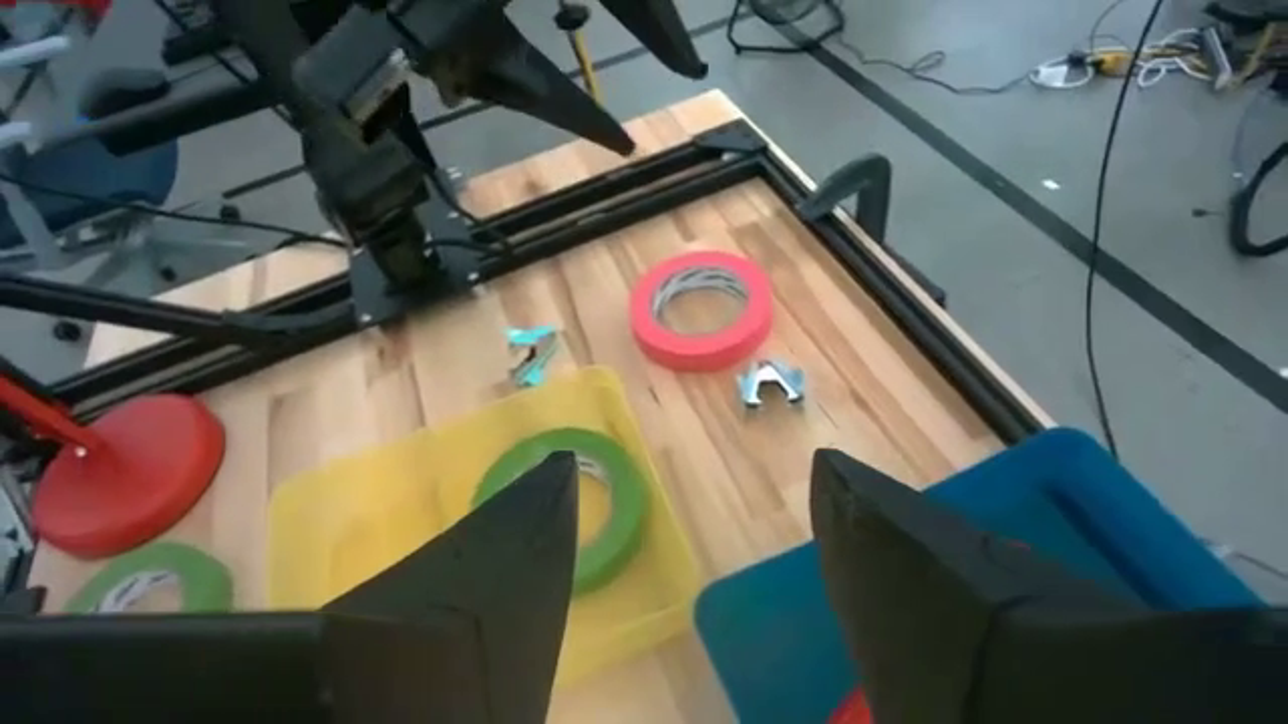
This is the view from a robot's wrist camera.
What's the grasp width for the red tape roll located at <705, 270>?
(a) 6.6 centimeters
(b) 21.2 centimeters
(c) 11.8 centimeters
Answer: c
